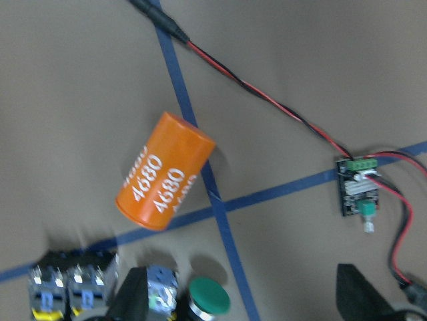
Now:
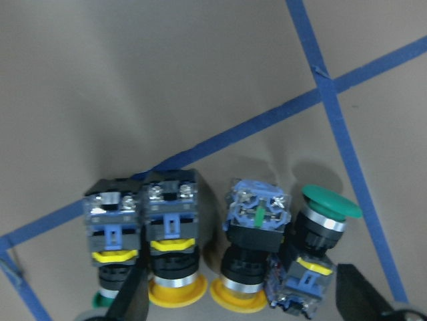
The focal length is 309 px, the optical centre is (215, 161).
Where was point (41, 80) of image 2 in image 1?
[18, 179]
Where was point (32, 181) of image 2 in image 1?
[3, 245]
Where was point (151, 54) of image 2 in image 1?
[95, 171]
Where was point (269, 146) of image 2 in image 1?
[173, 242]
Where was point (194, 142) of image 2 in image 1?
[119, 232]
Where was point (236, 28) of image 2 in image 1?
hidden
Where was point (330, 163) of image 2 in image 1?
[218, 260]
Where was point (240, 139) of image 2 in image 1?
[153, 235]
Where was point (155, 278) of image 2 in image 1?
out of view
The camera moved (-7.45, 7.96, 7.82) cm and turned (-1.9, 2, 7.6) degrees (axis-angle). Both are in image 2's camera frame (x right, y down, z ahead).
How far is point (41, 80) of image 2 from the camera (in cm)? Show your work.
In image 1: (18, 179)
Lens distortion: small
Without the rotation = (18, 179) rotated by (1.9, -2, -7.6) degrees = (7, 196)
Shift in y = 196 - 80 = 116 px
Pixels from centre = 196 - 161 = 35 px
Depth = (focal length × move down - pixels from centre × move ahead) / shift = (309 × 7.96 - 35 × 7.82) / 116 = (2459.64 - 273.7) / 116 = 2185.94 / 116 = 18.8 cm
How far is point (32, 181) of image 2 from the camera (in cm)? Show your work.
In image 1: (3, 245)
Lens distortion: small
Without the rotation = (3, 245) rotated by (1.9, -2, -7.6) degrees = (2, 264)
Shift in y = 264 - 181 = 83 px
Pixels from centre = 264 - 161 = 103 px
Depth = (focal length × move down - pixels from centre × move ahead) / shift = (309 × 7.96 - 103 × 7.82) / 83 = (2459.64 - 805.46) / 83 = 1654.18 / 83 = 19.9 cm
